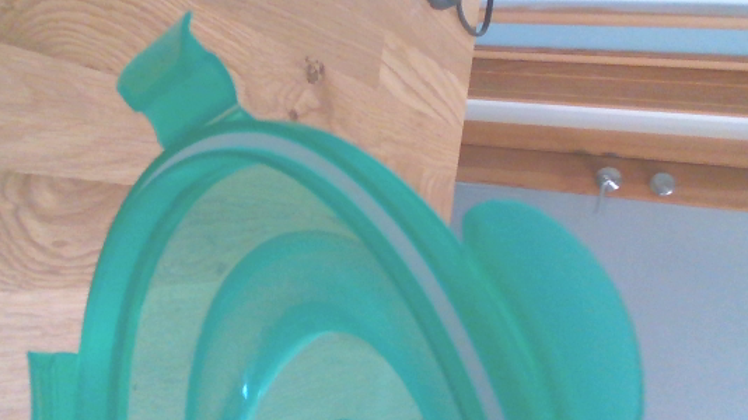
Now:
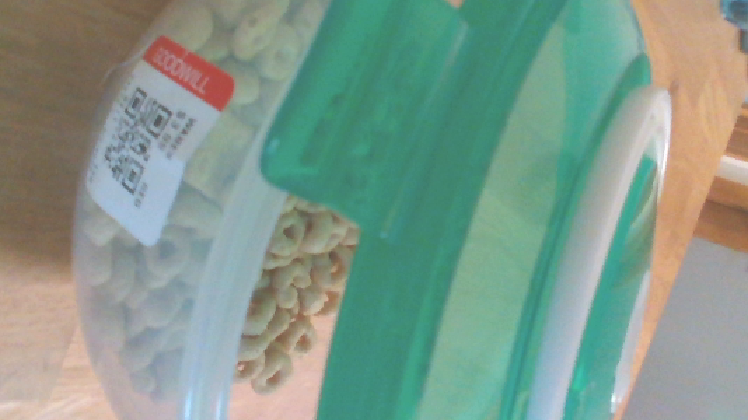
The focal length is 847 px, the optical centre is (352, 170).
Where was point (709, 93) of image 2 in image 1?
[396, 62]
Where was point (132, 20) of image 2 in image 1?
out of view
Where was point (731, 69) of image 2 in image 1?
[426, 29]
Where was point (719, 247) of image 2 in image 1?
[567, 194]
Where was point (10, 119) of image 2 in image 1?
out of view
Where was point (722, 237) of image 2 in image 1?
[567, 184]
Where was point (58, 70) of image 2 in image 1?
out of view
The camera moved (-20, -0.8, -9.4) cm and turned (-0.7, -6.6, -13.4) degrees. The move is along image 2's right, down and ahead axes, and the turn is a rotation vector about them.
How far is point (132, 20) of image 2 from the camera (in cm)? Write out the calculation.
Same point in image 1: out of view, so can't triangulate
Estimated depth ≈ 22.1 cm
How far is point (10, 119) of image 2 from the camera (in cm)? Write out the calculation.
Same point in image 1: out of view, so can't triangulate
Estimated depth ≈ 20.2 cm
